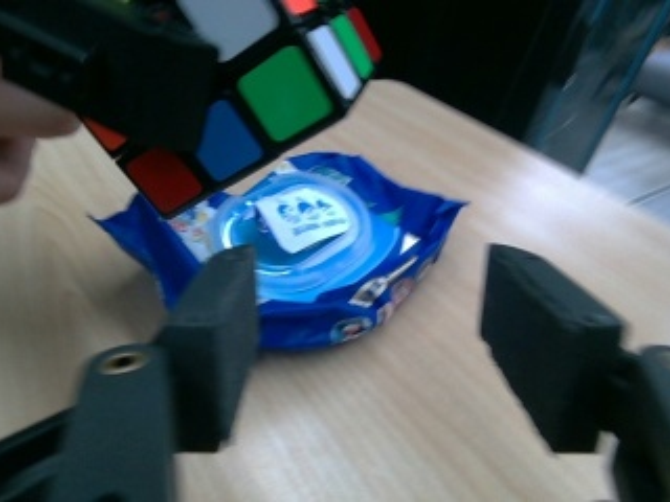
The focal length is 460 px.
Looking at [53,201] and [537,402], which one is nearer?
[537,402]

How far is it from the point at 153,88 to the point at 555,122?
5.665 ft

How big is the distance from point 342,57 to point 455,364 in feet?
0.623

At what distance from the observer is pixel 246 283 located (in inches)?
3.40

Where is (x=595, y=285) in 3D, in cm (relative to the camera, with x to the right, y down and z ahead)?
(18.6, 2.5, 32.3)

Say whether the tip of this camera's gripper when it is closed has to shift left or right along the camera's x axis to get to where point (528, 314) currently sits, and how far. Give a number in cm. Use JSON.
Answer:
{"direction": "right", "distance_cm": 2.6}

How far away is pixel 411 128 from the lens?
0.504 metres

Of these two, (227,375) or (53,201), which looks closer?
(227,375)

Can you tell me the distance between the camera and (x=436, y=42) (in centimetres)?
136.7

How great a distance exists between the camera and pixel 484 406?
0.738 feet

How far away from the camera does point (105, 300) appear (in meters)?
0.242

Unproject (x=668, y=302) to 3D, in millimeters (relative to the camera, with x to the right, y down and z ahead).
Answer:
(237, 36, 320)

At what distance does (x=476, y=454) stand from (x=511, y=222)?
22.2 cm

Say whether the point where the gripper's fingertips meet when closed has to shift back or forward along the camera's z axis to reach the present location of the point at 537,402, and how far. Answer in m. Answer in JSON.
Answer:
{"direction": "back", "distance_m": 0.032}

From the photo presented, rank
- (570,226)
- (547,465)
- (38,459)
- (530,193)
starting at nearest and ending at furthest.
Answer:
(38,459), (547,465), (570,226), (530,193)

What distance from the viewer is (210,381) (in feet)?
0.231

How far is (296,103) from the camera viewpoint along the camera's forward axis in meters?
0.090

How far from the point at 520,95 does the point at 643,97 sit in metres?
2.067

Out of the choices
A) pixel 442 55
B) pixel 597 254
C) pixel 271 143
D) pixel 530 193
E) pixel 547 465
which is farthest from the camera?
pixel 442 55

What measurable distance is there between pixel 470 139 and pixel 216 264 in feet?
1.544

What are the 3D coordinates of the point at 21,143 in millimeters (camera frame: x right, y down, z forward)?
(-118, -41, 171)

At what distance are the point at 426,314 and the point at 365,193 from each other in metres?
0.110

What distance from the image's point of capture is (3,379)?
19.8 cm

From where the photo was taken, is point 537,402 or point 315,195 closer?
point 537,402

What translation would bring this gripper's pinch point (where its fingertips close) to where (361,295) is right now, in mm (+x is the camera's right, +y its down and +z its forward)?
(5, 16, 120)

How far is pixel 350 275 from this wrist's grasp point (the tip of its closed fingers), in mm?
138

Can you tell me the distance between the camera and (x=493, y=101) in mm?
1324
